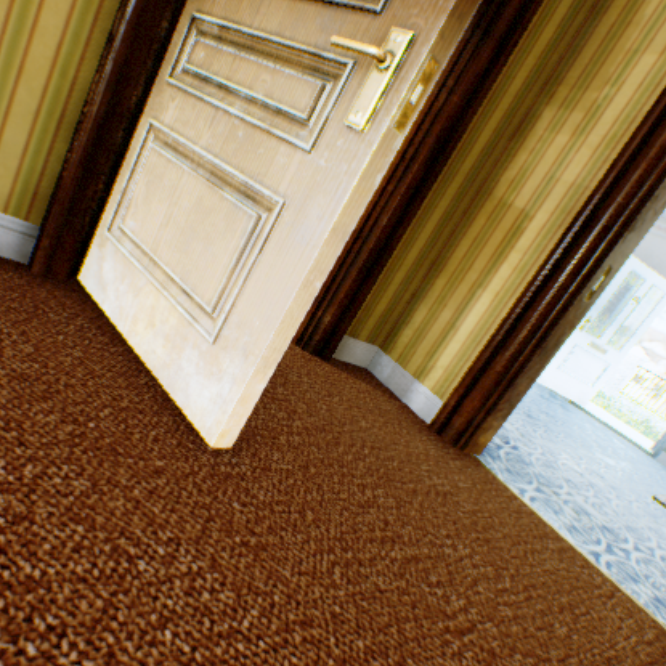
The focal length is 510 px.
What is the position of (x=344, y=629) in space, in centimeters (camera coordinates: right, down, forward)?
(2, 67, 110)

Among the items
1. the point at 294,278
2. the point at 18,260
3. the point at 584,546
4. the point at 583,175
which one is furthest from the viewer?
the point at 583,175

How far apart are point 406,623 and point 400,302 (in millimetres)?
2261

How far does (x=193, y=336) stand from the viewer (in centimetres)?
163

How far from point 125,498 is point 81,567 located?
232 mm

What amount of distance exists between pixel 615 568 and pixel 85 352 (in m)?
2.51

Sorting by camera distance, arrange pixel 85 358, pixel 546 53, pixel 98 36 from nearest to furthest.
pixel 85 358
pixel 98 36
pixel 546 53

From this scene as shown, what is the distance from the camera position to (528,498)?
8.93 ft

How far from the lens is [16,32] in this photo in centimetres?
169

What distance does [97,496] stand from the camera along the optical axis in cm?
106

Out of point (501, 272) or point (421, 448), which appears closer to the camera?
point (421, 448)

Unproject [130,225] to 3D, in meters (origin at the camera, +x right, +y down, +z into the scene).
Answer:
(-0.78, -0.40, 1.94)

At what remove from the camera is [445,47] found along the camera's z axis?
4.27 feet

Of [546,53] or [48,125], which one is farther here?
[546,53]

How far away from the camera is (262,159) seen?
1558 millimetres

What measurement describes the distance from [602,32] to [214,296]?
8.53 ft

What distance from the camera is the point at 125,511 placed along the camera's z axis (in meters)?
1.07

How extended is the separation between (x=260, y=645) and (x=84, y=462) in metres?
0.57

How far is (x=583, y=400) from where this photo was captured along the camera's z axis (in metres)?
8.32

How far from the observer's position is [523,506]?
8.40ft

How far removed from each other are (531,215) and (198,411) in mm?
2164

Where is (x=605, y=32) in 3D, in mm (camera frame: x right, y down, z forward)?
(1373, -1510, 2892)
